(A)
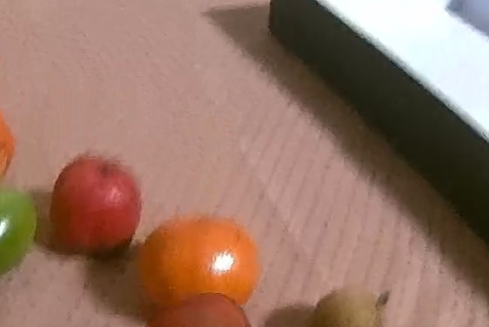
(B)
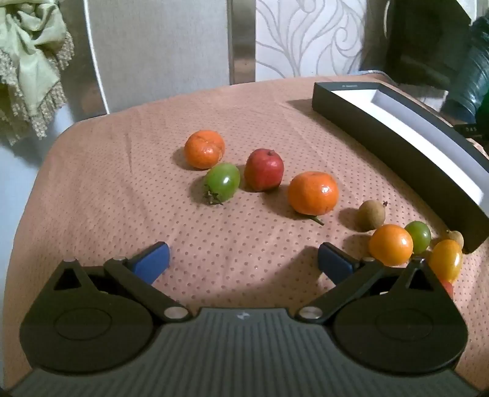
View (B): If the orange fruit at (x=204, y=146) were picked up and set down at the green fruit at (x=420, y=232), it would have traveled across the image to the right.
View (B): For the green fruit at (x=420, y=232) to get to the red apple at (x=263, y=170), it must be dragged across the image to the left.
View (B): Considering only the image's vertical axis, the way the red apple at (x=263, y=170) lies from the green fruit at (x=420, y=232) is up.
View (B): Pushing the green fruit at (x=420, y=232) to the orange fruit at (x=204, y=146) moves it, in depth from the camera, farther
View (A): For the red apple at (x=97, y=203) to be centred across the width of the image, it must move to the right.
